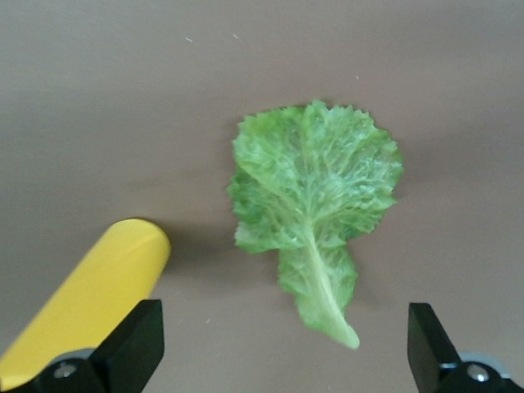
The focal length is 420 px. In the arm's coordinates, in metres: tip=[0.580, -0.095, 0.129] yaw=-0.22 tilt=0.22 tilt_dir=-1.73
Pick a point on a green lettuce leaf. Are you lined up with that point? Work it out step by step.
Green lettuce leaf: at (317, 173)
Going straight down, the gripper lands at: (295, 193)
Offset right in the picture ≈ 0.015 m
Offset up in the picture ≈ 0.012 m
Picture right, in the arm's axes = (cos(yaw), sin(yaw)) = (cos(-0.22), sin(-0.22)) = (0.976, -0.218)
Picture up, in the arm's axes = (-sin(yaw), cos(yaw)) = (0.218, 0.976)
Move = offset right × picture right + offset up × picture up = 0.015 × (0.976, -0.218) + 0.012 × (0.218, 0.976) = (0.017, 0.008) m
Goal = tip + move = (0.580, -0.095) + (0.017, 0.008) = (0.597, -0.087) m
Length of the move = √(0.017² + 0.008²) = 0.019 m
Lined up (within 0.02 m)? 0.019 < 0.02, so yes
